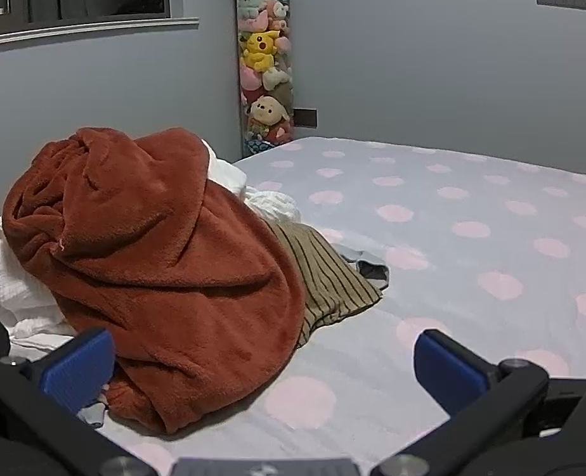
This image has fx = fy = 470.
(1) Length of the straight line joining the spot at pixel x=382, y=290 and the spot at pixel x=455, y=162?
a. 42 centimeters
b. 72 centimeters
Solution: b
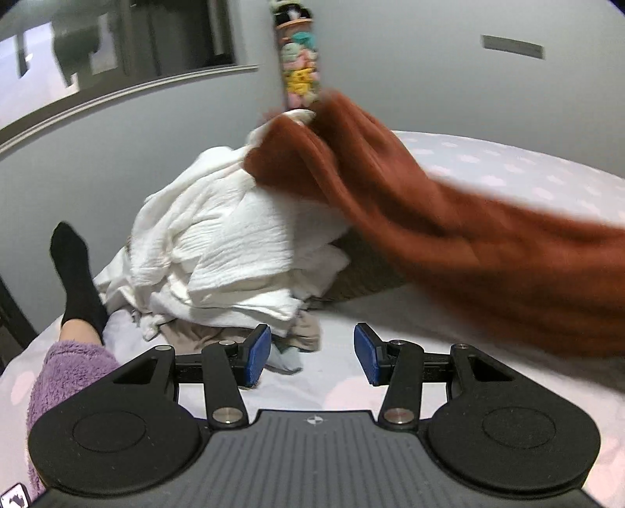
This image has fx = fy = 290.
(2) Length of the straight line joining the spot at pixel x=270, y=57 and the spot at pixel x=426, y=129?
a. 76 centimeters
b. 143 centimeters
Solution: b
